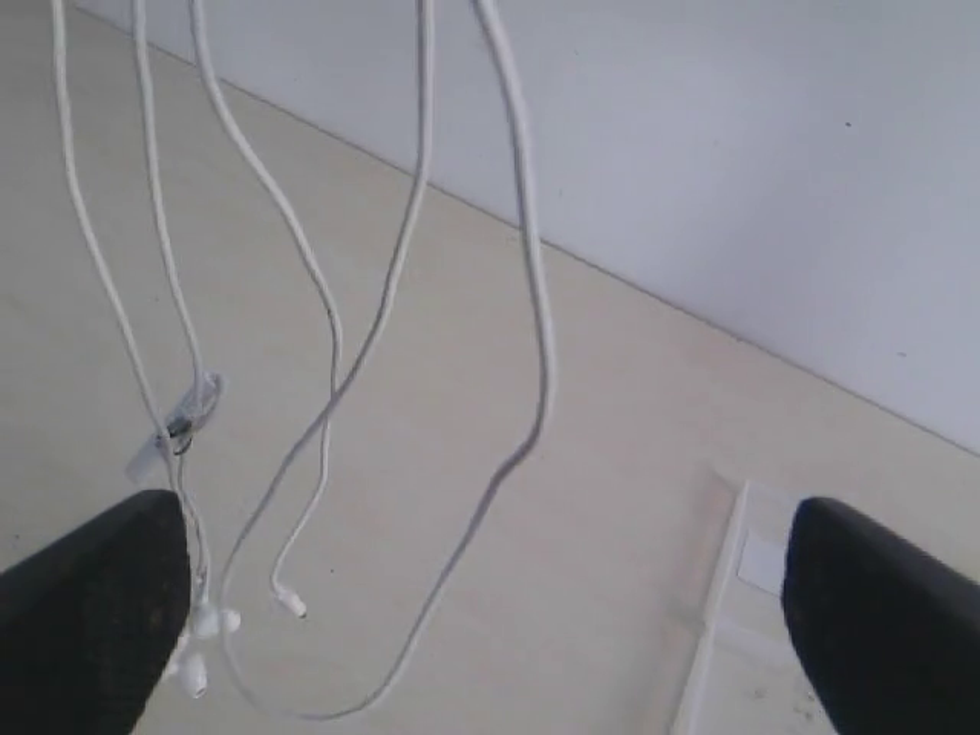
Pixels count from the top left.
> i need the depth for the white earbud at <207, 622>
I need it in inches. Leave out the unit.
13.7
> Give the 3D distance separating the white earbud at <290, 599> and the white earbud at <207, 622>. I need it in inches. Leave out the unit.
1.5
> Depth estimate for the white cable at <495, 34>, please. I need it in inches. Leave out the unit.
20.1
